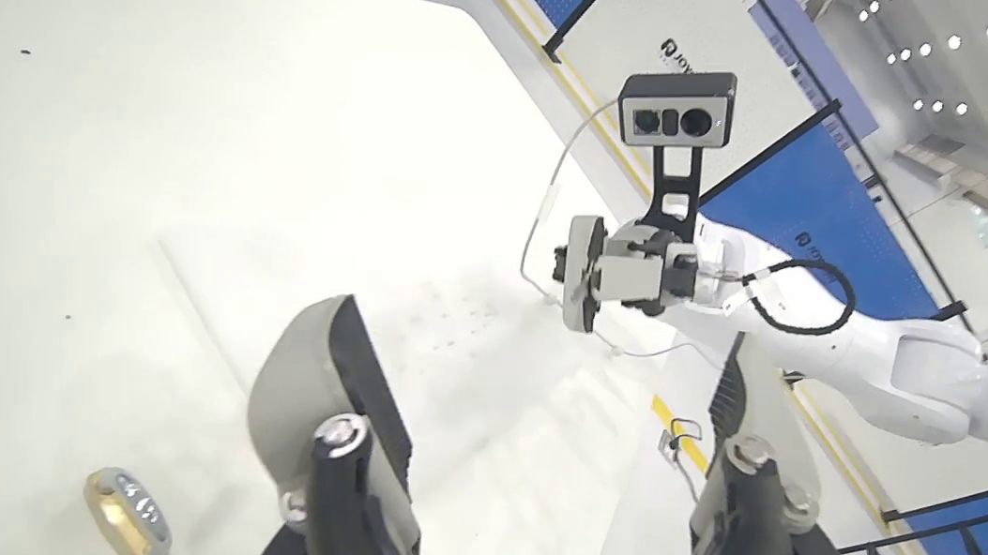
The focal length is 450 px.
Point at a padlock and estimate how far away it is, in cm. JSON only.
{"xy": [126, 518], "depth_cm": 15.9}
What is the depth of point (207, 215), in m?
0.261
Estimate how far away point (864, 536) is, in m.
3.341
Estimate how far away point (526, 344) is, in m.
0.437
